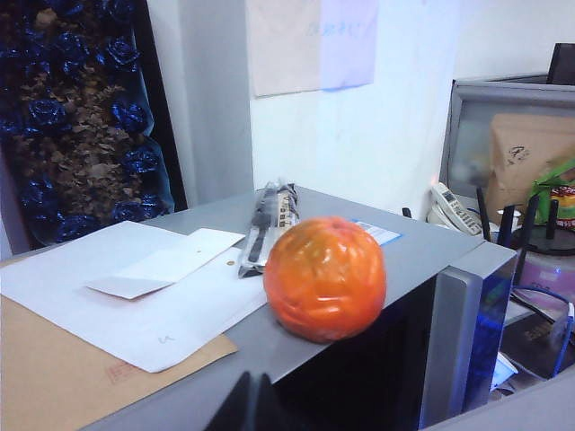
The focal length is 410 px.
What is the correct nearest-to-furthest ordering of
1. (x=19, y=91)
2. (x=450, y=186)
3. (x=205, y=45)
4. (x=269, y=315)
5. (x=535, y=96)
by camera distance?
1. (x=269, y=315)
2. (x=19, y=91)
3. (x=205, y=45)
4. (x=535, y=96)
5. (x=450, y=186)

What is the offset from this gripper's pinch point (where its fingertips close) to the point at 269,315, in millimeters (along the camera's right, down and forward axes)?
(-10, 33, 195)

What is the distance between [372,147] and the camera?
84.3cm

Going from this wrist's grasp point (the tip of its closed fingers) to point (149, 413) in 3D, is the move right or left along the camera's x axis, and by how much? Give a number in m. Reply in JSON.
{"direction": "left", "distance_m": 0.066}

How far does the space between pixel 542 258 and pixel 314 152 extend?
0.48 metres

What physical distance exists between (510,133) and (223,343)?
38.23 inches

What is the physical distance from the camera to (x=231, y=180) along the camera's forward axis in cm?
71.1

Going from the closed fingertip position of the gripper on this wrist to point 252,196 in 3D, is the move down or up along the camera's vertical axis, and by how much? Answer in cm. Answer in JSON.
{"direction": "up", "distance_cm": 6.4}

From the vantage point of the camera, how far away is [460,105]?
3.784 feet

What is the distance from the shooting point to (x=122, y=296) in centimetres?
30.0

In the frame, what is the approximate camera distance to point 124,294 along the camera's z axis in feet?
0.99

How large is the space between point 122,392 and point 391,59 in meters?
0.76

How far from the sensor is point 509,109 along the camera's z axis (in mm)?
1056

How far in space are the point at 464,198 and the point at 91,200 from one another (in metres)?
0.98

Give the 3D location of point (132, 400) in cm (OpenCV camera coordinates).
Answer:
(-8.6, 9.7, 21.5)

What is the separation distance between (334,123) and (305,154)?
0.09 m

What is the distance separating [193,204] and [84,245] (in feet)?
1.40

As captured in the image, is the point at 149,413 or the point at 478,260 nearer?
the point at 149,413

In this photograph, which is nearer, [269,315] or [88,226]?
[269,315]

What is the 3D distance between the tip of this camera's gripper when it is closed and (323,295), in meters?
0.14

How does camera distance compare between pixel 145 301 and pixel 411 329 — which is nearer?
pixel 145 301

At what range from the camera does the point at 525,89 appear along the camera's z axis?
101.5 centimetres

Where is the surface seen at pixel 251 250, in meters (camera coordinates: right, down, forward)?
(-0.041, 0.032, 0.372)

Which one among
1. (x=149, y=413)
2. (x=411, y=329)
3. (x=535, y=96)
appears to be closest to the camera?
(x=149, y=413)

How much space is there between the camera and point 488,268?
1.174ft

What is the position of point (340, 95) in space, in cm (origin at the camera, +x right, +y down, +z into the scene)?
(8.0, -21.8, 73.5)

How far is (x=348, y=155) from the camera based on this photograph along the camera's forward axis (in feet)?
2.62
